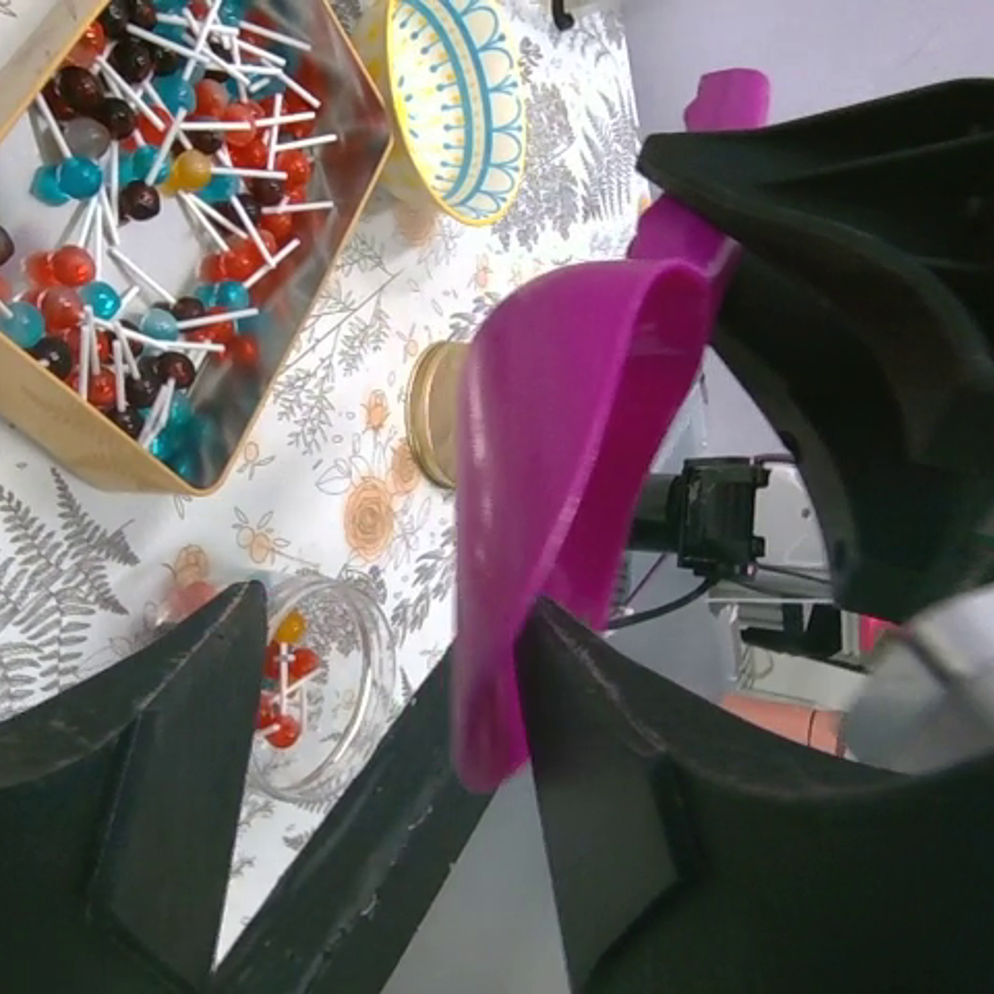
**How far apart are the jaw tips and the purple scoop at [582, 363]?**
56 mm.

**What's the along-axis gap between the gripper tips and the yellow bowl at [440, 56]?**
352 mm.

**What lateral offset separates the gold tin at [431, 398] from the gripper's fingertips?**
20 mm to the right.

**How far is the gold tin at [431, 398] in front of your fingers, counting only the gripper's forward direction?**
243 mm.

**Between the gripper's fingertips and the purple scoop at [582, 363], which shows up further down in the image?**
The gripper's fingertips.

